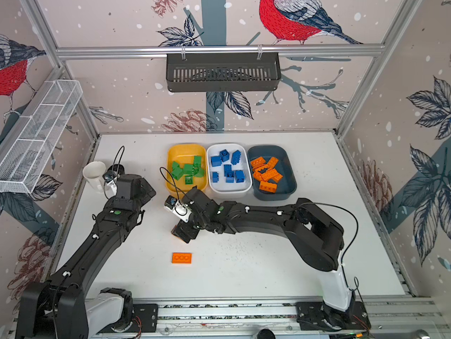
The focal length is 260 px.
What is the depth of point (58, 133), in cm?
80.9
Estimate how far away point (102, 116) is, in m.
1.21
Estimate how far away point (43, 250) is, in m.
0.89
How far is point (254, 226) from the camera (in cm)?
60.2
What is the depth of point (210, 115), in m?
1.22
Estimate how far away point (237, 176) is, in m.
1.05
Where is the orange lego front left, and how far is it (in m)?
(178, 257), 0.854 m
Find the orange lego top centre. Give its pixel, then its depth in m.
(270, 187), 1.017 m
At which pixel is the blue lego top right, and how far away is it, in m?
(240, 175), 1.052 m
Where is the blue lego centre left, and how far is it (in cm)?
(216, 160), 111.7 cm
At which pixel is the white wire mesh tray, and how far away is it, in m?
(56, 100), 0.915 m
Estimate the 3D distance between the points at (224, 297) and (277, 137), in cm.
77.6
